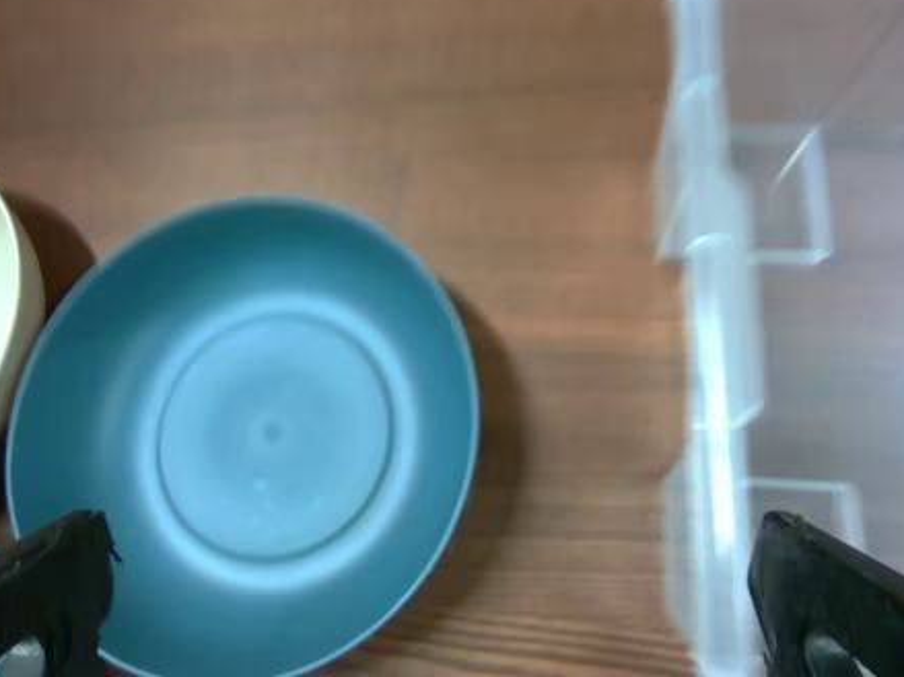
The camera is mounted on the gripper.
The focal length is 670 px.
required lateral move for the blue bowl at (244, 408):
left
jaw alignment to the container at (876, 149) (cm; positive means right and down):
(20.8, -0.2)
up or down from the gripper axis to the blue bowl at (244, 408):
down
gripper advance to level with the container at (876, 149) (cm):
24.5
